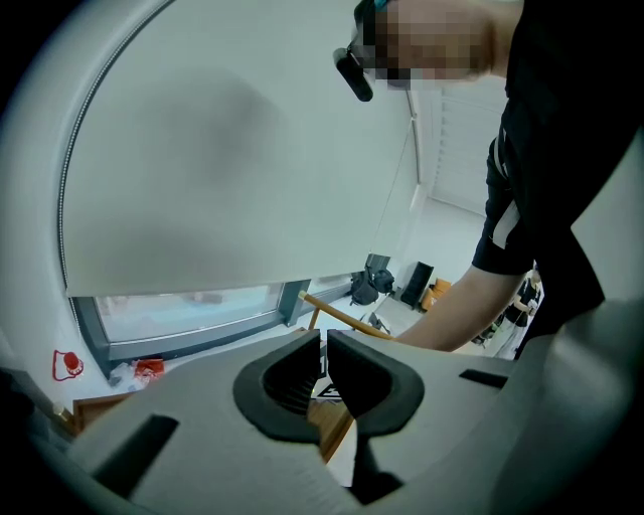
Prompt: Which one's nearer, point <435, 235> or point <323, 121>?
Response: Point <323, 121> sits closer.

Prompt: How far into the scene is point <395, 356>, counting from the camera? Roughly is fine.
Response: 0.06 metres.

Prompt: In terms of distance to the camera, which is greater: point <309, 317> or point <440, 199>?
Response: Point <440, 199> is the farther one.

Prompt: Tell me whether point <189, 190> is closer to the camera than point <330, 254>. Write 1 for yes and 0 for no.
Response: 1

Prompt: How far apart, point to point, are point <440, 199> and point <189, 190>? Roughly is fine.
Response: It comes to 4.44 metres.

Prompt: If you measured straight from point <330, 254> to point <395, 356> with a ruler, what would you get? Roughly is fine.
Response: Roughly 0.72 metres in a straight line.

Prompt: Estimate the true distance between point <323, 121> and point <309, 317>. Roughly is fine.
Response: Roughly 1.06 metres.

